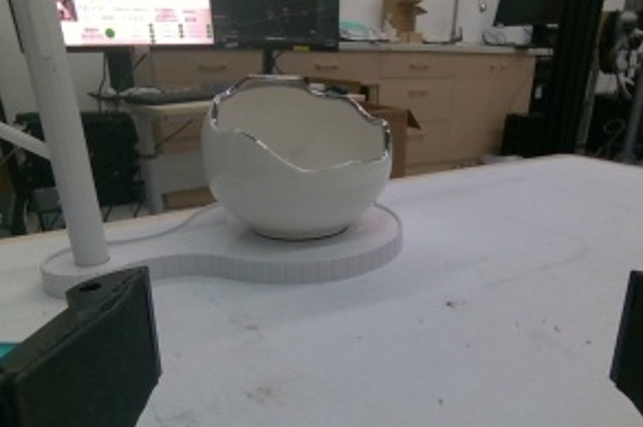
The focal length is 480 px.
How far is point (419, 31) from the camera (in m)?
3.06
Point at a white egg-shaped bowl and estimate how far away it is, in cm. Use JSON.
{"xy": [296, 146], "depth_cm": 38.0}
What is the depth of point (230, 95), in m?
0.34
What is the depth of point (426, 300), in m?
0.29
